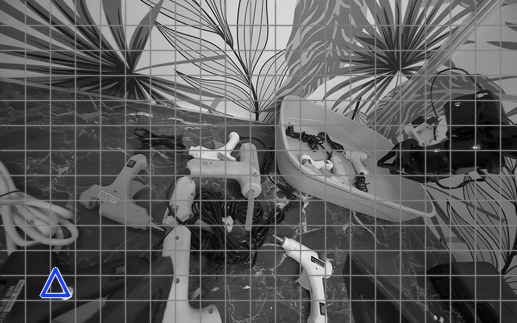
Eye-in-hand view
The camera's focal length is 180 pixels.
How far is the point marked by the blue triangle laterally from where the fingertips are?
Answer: left 21.7 cm
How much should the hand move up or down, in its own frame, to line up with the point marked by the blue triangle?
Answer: down 10.8 cm
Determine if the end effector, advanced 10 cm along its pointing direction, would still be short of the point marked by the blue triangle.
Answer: no
